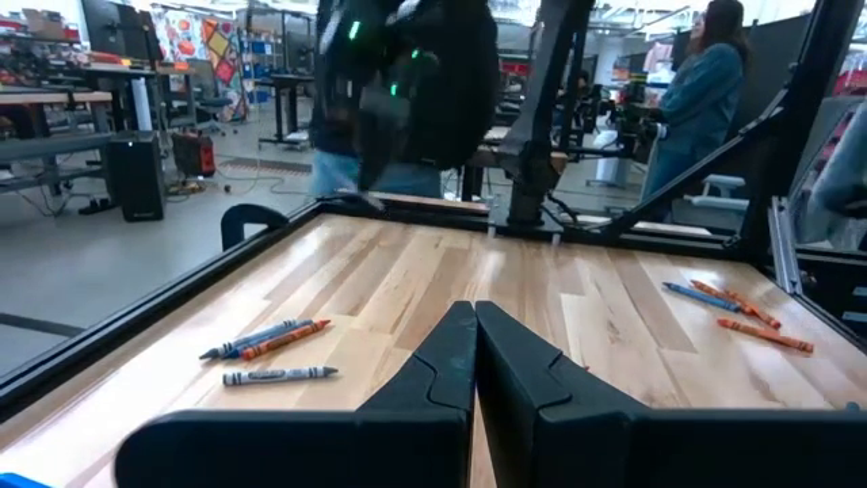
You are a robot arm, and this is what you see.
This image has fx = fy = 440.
> Stitching this image onto the right end of a panorama, would the grey crayon located at column 236, row 378 sit nearer the stitch line than the far edge?
A) no
B) yes
B
> If a tool sits on the left side of the grey crayon located at column 236, row 378 in the camera's view and pushes it sideways, will the grey crayon located at column 236, row 378 move away from the gripper?
A) no
B) yes
A
> Someone directly in front of the camera, looking back at it, wants to face the orange crayon located at column 251, row 353. Should they turn left or right?
A) right
B) left
A
